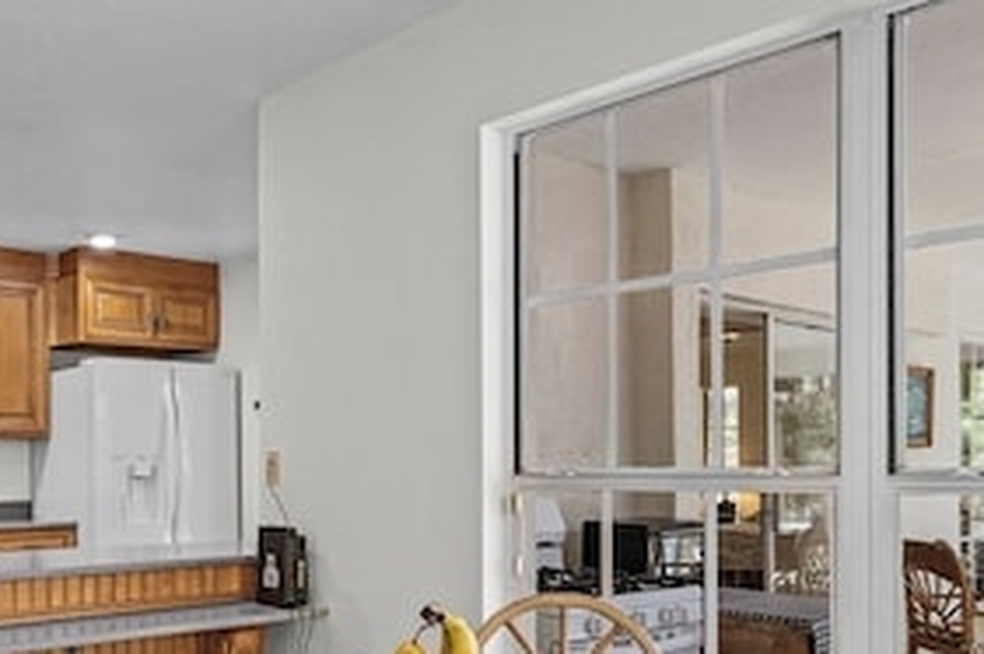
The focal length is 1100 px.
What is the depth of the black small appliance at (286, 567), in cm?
347.5
